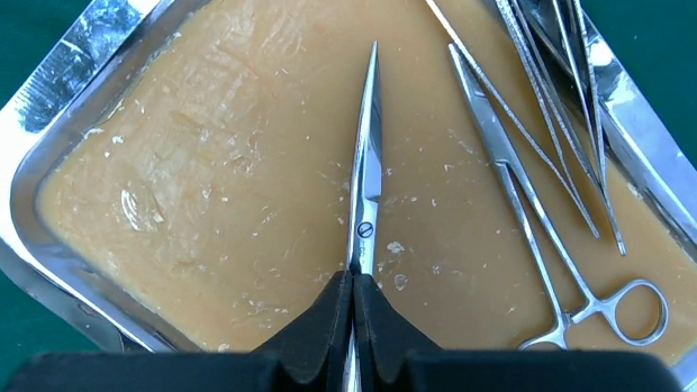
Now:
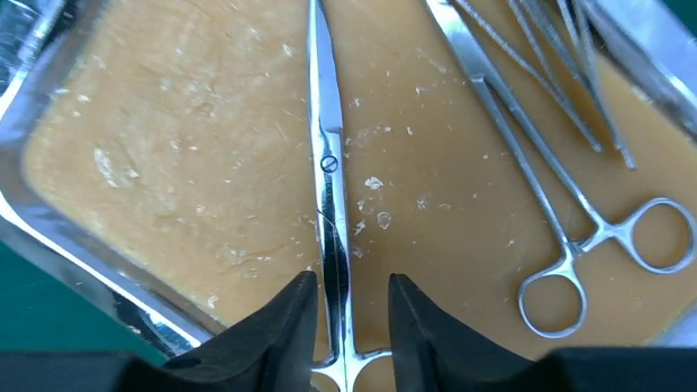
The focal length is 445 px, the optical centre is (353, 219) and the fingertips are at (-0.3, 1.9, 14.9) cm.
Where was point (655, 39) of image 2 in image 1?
[653, 148]
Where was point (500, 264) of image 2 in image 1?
[501, 329]
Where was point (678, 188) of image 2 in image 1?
[656, 272]
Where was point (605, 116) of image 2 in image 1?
[605, 206]
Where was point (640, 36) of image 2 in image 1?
[640, 143]
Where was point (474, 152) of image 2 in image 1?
[489, 226]
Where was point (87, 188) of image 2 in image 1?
[106, 228]
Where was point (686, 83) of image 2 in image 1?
[670, 186]
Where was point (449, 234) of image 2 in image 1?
[457, 298]
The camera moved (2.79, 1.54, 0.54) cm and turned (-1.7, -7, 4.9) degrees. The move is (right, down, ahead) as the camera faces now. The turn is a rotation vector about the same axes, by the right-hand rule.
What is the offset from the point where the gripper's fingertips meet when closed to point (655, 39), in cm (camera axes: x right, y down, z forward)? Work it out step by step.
Same point in image 1: (653, 148)
Lens distortion: small
Corrected for the turn = (653, 148) rotated by (1.7, 7, -4.9) degrees = (733, 96)
Shift in x = 733 - 655 = 78 px
Pixels from centre = 733 - 353 = 380 px
Depth = (focal length * move right - pixels from centre * move ahead) / shift = (445 * 2.79 - 380 * 0.54) / 78 = (1241.55 - 205.2) / 78 = 1036.35 / 78 = 13.3 cm
Right of the camera ~ 9.2 cm
Down from the camera ~ -5.5 cm
From the fingertips = (right, down, depth) - fingertips = (9.2, -5.5, 13.3) - (-0.3, 1.9, 14.9) = (9.5, -7.4, -1.6) cm
Between the fingers? no
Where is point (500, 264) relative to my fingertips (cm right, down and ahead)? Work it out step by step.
Same point in image 1: (501, 329)
Lens distortion: small
Corrected for the turn = (501, 329) rotated by (1.7, 7, -4.9) degrees = (572, 304)
Shift in x = 572 - 500 = 72 px
Pixels from centre = 572 - 353 = 219 px
Depth = (focal length * move right - pixels from centre * move ahead) / shift = (445 * 2.79 - 219 * 0.54) / 72 = (1241.55 - 118.26) / 72 = 1123.29 / 72 = 15.6 cm
Right of the camera = (x - centre x) * depth / focal length = (500 - 353) * 15.6 / 445 = 5.2 cm
Down from the camera = (y - centre y) * depth / focal length = (264 - 219) * 15.6 / 445 = 1.6 cm
From the fingertips = (right, down, depth) - fingertips = (5.2, 1.6, 15.6) - (-0.3, 1.9, 14.9) = (5.5, -0.3, 0.7) cm
Between the fingers? no
